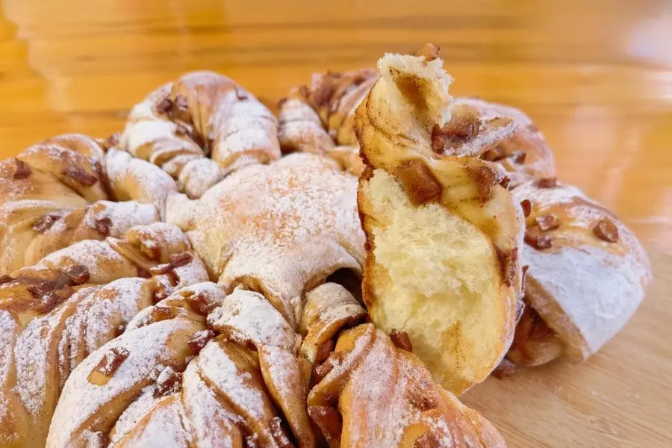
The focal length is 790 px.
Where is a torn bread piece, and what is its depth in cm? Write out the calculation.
Location: (438, 225)
Opposite edges: (405, 57), (468, 386)
Size in the image = sqrt((468 - 405)**2 + (386 - 57)**2) = 335 px
Actual size ~ 11.5 cm
Distance from the camera = focal length * actual size / size in the image = 790 * 11.5 / 335 = 27.1 cm
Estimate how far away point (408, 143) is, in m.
0.262
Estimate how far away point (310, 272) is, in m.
0.326
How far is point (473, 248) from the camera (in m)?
0.268
